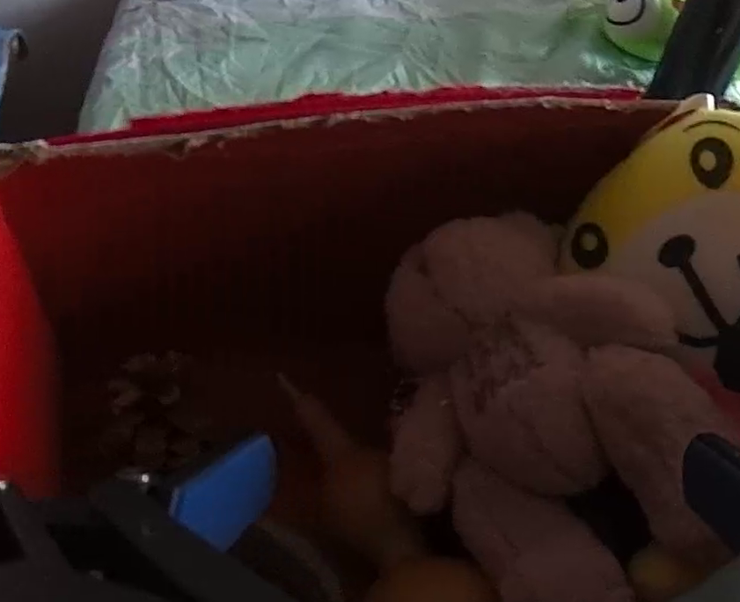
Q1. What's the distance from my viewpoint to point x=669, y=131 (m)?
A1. Approx. 0.219 metres

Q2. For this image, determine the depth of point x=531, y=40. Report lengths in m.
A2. Approx. 0.502 metres

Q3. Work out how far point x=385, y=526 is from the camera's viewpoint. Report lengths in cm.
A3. Approx. 21.6 centimetres

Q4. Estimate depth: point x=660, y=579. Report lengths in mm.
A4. Approx. 163 millimetres

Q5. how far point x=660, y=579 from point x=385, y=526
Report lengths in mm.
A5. Approx. 93 millimetres

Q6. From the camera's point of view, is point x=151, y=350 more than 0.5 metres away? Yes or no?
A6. No

